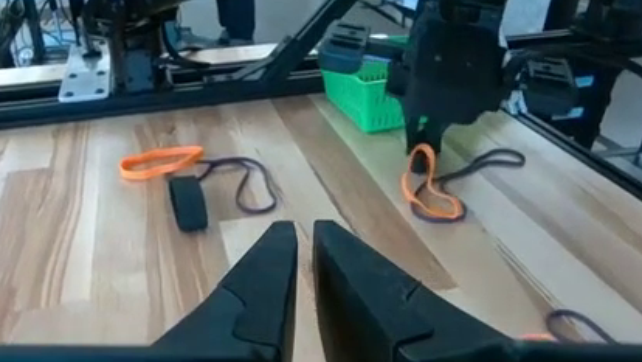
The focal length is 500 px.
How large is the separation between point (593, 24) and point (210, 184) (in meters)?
0.56

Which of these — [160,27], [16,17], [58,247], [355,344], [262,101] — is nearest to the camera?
[355,344]

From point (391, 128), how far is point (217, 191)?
0.19m

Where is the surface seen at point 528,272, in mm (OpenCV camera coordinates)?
(129, 57, 335)

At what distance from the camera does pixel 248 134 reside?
1.569 ft

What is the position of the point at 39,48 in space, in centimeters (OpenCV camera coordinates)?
(-139.3, -65.1, 231.0)

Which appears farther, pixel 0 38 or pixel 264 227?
pixel 0 38

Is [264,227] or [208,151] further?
[208,151]

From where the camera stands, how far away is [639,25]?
665 millimetres

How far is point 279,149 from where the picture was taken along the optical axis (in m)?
0.45

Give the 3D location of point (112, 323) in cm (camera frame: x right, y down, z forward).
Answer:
(-11.9, 8.2, 27.8)

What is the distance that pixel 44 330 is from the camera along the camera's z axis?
271 mm

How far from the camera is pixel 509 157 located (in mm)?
459

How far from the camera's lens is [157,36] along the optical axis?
0.49 metres

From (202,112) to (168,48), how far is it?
0.08 metres

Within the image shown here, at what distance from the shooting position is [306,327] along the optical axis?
287 mm

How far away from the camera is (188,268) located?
321mm

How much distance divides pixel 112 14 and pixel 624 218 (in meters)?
0.46

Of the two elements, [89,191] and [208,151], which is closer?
[89,191]

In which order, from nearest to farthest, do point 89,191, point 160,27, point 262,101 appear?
point 89,191 < point 160,27 < point 262,101

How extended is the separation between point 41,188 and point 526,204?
38.1 cm

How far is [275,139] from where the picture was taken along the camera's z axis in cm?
47.1

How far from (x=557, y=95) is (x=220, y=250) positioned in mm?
253
